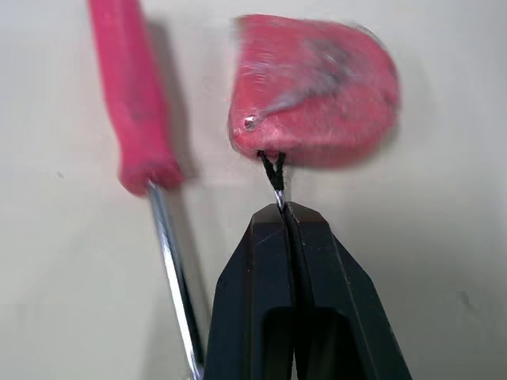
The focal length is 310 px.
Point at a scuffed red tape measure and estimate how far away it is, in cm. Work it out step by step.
Location: (315, 96)
Edges: (234, 84), (399, 102)
Span in the image = sqrt((399 - 234)^2 + (102 - 84)^2) = 166 px
Real span: about 5.4 cm
Depth = focal length * real span / span in the image = 310 * 5.4 / 166 = 10.1 cm
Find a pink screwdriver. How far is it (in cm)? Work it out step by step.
Location: (138, 108)
Edges: (131, 192), (180, 182)
Span in the image = sqrt((180 - 131)^2 + (192 - 182)^2) = 50 px
Real span: about 1.6 cm
Depth = focal length * real span / span in the image = 310 * 1.6 / 50 = 9.9 cm
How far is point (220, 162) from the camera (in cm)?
10.9
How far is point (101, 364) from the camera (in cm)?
8.4
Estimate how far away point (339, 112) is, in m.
0.097
